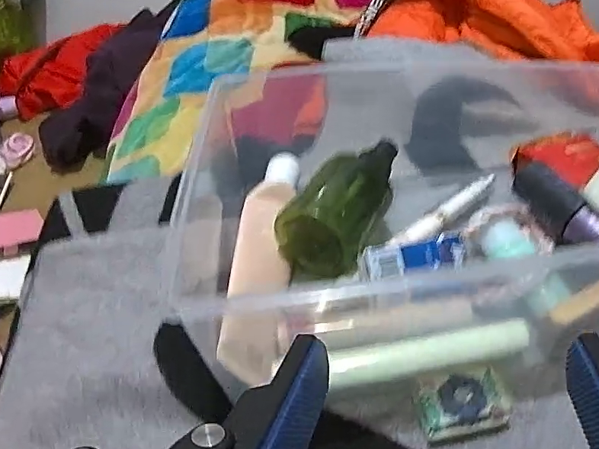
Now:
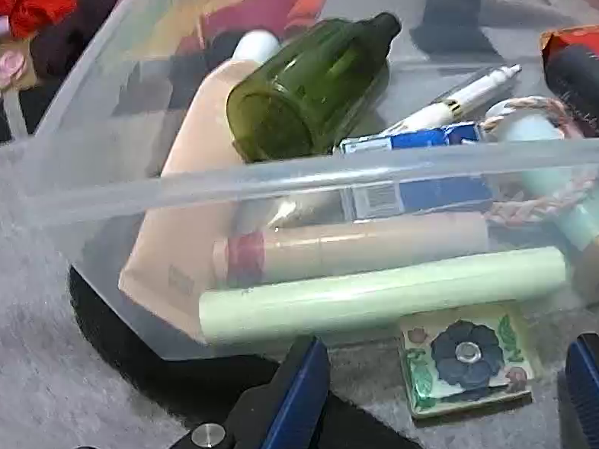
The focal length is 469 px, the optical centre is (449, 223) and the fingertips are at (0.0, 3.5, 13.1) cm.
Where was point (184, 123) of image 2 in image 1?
[240, 233]
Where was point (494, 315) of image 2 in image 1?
[479, 369]
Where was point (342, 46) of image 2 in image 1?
[354, 174]
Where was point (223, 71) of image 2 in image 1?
[262, 191]
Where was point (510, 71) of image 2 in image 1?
[485, 182]
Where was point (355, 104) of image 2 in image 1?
[370, 219]
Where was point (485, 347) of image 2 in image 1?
[474, 391]
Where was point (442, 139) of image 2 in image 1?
[436, 248]
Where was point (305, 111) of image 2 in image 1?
[335, 229]
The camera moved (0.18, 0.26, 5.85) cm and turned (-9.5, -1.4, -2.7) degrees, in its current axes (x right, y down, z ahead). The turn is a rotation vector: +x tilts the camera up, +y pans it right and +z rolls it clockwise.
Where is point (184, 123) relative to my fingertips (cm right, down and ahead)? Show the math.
In image 1: (240, 233)
Lens distortion: too large to triangulate
Depth: about 14.9 cm
Right of the camera: about -9.7 cm
Down from the camera: about -3.6 cm
Offset = (right, down, depth) - fingertips = (-9.7, -3.6, 14.9) - (0.0, 3.5, 13.1) = (-9.7, -7.1, 1.8) cm
Between the fingers? no
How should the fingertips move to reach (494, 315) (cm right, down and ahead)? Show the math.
In image 1: (479, 369)
Lens distortion: too large to triangulate
Depth: about 12.7 cm
Right of the camera = (x - centre x) * depth / focal length = (494 - 449) * 12.7 / 469 = 1.2 cm
Down from the camera = (y - centre y) * depth / focal length = (315 - 223) * 12.7 / 469 = 2.5 cm
Offset = (right, down, depth) - fingertips = (1.2, 2.5, 12.7) - (0.0, 3.5, 13.1) = (1.2, -1.0, -0.4) cm
Between the fingers? maybe
